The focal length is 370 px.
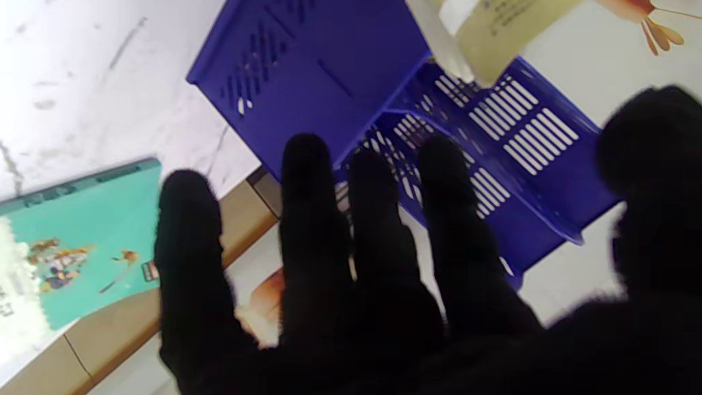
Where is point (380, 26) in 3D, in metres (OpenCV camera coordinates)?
(0.016, -0.092, 0.198)

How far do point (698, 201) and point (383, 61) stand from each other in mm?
167

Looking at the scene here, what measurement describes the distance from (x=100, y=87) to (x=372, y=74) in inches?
6.37

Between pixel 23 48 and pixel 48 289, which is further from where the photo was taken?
pixel 48 289

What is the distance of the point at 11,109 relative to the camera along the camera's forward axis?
0.647 feet

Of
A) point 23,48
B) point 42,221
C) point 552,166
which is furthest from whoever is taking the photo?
point 552,166

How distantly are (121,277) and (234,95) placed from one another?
0.201 metres

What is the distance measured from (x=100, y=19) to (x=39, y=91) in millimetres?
51

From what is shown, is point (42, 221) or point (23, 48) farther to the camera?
point (42, 221)

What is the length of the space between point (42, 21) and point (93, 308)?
9.49 inches

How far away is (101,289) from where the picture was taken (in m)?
0.320

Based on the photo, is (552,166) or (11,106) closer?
(11,106)

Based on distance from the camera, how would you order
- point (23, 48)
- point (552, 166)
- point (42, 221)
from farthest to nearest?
1. point (552, 166)
2. point (42, 221)
3. point (23, 48)

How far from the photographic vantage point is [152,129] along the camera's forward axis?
280 mm

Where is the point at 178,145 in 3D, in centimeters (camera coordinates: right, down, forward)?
(-14.3, -4.3, 31.6)

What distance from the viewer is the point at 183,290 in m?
0.091

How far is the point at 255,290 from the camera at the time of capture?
64.3cm

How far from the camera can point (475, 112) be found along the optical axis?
382 millimetres

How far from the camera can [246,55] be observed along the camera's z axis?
0.233m

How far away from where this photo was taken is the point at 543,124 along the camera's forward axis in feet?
1.194

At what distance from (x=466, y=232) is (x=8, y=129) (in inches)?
9.62

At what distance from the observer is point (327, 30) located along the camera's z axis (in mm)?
210

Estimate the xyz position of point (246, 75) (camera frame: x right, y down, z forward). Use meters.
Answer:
(-0.065, -0.076, 0.233)
